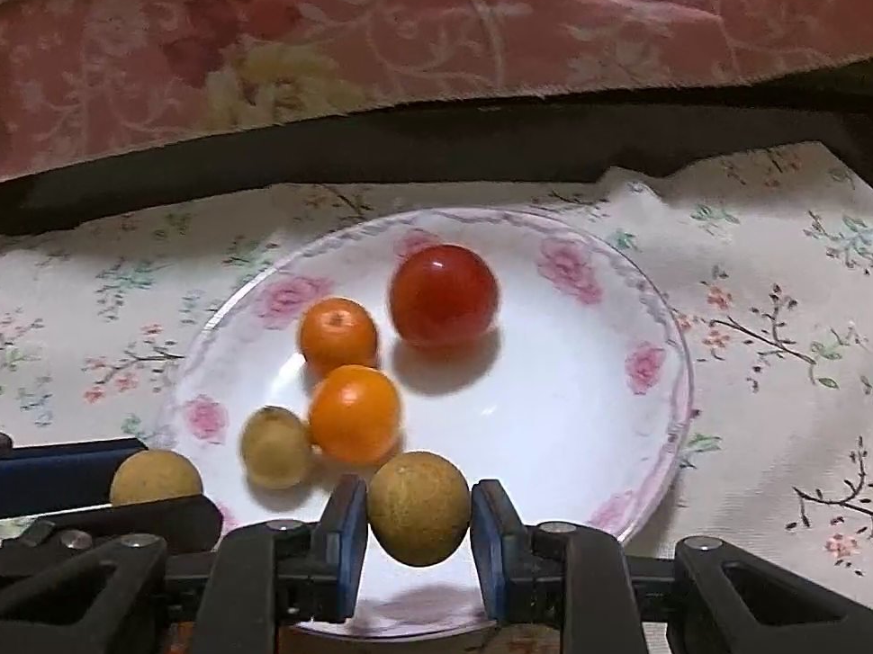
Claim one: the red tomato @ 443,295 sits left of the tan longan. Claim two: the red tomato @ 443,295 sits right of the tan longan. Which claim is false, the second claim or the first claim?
the first claim
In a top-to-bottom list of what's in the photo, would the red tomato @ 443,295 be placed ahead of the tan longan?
yes
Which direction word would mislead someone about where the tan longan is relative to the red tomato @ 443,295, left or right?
right
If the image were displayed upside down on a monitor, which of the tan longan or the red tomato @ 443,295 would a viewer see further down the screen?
the red tomato
